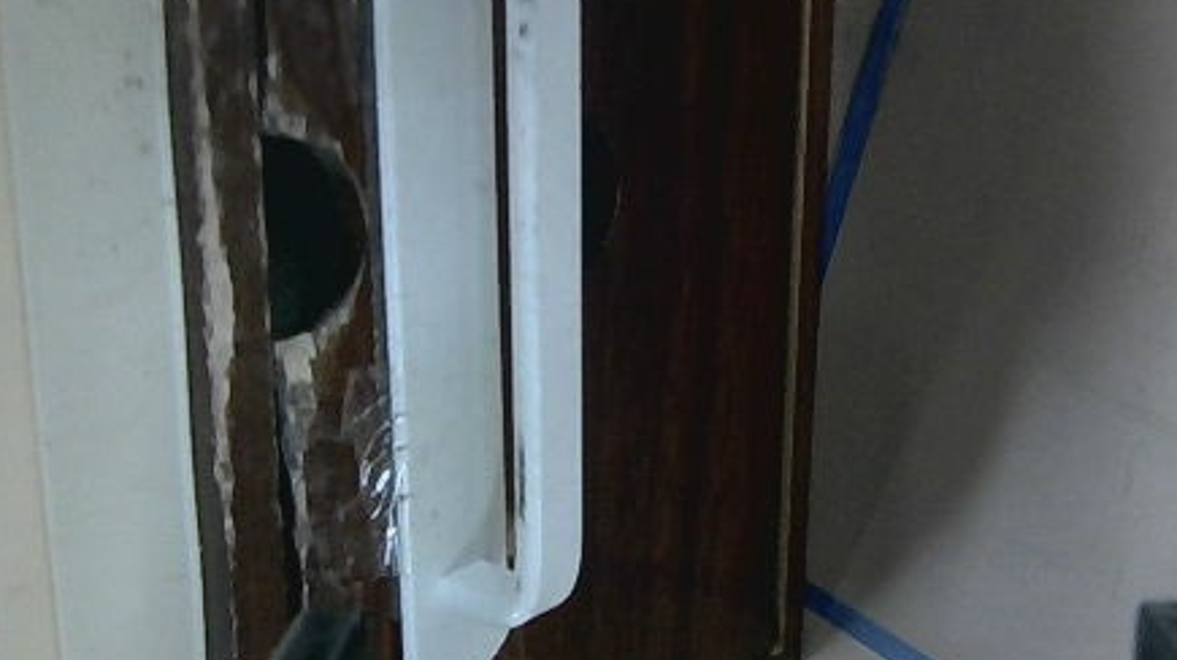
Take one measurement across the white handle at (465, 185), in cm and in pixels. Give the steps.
Physical span ≈ 3.9 cm
Opposite edges: (381, 189), (578, 182)
Span in the image = √((578 - 381)² + (189 - 182)²) = 197 px
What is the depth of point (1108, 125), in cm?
32.4
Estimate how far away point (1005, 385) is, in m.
0.355
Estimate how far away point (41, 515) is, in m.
0.211
